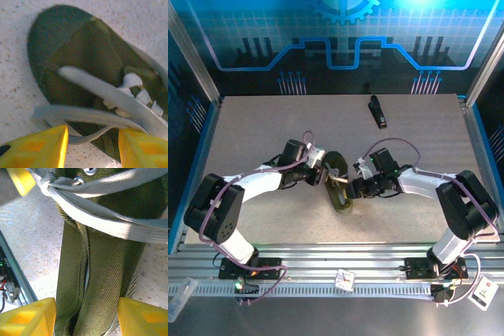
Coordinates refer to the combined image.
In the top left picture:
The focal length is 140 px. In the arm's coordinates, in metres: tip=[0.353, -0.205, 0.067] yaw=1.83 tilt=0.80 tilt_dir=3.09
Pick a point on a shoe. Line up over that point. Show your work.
Shoe: pixel (81, 45)
Where the gripper would land: (86, 132)
Error right in the picture: about -0.008 m
Error up in the picture: about 0.071 m
Picture right, in the arm's axes = (cos(yaw), sin(yaw)) = (cos(1.83), sin(1.83)) = (-0.256, 0.967)
Picture up, in the arm's axes = (-sin(yaw), cos(yaw)) = (-0.967, -0.256)
Move = error right * picture right + error up * picture up = -0.008 * (-0.256, 0.967) + 0.071 * (-0.967, -0.256) = (-0.067, -0.026) m
New position = tip + move = (0.353, -0.205) + (-0.067, -0.026) = (0.286, -0.231) m
Length of the move = sqrt((-0.067)^2 + (-0.026)^2) = 0.072 m
Lined up before moving (within 0.02 m)? 0.072 >= 0.02, so no
